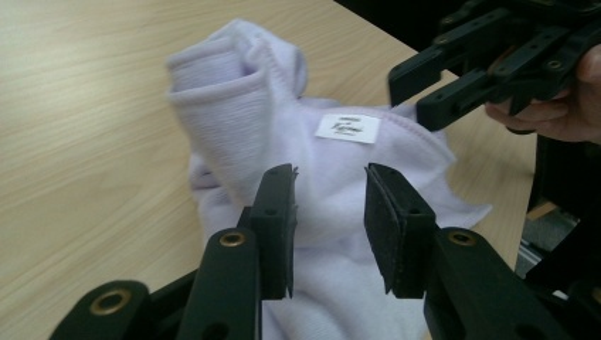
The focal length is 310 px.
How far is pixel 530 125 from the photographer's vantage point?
23.2cm

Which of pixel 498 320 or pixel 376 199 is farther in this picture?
pixel 376 199

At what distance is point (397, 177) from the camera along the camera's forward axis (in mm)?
93

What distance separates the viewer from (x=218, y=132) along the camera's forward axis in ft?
0.40

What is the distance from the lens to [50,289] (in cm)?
15.1

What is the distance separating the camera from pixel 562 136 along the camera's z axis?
24.3cm

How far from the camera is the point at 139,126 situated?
23.0 centimetres

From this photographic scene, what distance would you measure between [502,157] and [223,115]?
339 millimetres

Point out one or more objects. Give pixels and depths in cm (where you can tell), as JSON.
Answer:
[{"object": "label", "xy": [347, 128]}, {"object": "fabric", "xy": [243, 119], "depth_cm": 12.2}]

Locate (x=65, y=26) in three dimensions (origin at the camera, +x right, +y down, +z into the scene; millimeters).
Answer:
(-215, -132, 279)

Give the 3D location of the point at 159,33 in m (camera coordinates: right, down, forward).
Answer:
(-0.145, -0.141, 0.313)

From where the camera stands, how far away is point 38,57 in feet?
0.81

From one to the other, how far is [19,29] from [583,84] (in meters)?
0.43

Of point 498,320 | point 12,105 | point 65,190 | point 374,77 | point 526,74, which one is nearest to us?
point 498,320

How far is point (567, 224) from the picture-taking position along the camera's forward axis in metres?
1.33

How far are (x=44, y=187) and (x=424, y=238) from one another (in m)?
0.21

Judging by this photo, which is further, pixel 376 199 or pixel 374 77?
pixel 374 77
